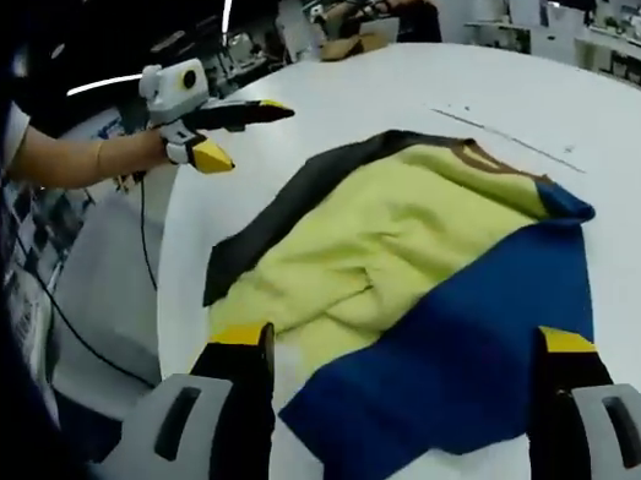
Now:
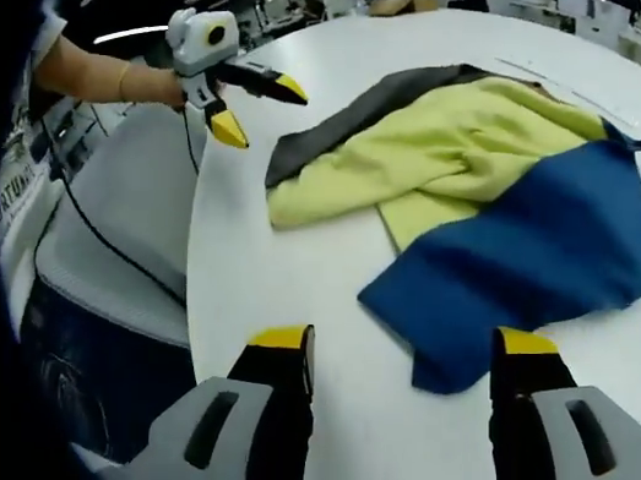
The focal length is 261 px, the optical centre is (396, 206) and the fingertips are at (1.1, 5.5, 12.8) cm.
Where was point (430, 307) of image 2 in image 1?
[331, 431]
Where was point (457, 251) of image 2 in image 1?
[351, 386]
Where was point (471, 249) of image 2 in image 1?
[363, 384]
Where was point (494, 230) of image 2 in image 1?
[386, 364]
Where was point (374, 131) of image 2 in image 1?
[284, 247]
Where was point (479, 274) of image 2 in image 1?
[372, 406]
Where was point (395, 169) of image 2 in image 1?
[302, 292]
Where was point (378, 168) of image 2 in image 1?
[288, 290]
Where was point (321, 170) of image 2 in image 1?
[244, 291]
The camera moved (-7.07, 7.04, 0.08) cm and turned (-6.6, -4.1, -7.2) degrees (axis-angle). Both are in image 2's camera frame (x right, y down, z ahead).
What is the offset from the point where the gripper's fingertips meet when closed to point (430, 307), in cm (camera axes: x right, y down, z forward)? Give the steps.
Same point in image 1: (331, 431)
Lens distortion: too large to triangulate
Estimated depth ≈ 13.9 cm
Right of the camera ≈ 1.9 cm
Down from the camera ≈ 5.7 cm
Offset = (right, down, depth) - fingertips = (1.9, 5.7, 13.9) - (1.1, 5.5, 12.8) = (0.8, 0.2, 1.1) cm
Between the fingers? maybe
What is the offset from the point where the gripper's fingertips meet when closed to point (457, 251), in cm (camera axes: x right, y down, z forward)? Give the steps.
Same point in image 1: (351, 386)
Lens distortion: too large to triangulate
Estimated depth ≈ 15.1 cm
Right of the camera ≈ 3.7 cm
Down from the camera ≈ 2.7 cm
Offset = (right, down, depth) - fingertips = (3.7, 2.7, 15.1) - (1.1, 5.5, 12.8) = (2.6, -2.8, 2.3) cm
Between the fingers? no
